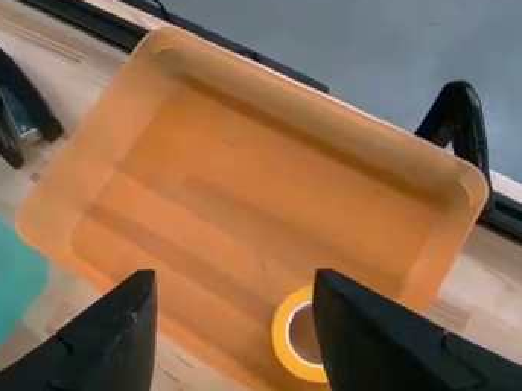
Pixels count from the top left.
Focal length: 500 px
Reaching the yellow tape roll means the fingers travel 59 mm to the right, 152 mm down and 189 mm forward.
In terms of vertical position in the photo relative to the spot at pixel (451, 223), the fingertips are further down.
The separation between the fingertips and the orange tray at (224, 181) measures 282 mm.
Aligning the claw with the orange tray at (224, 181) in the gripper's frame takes 13 mm to the right and 64 mm down.
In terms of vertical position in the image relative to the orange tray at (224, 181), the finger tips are further down.
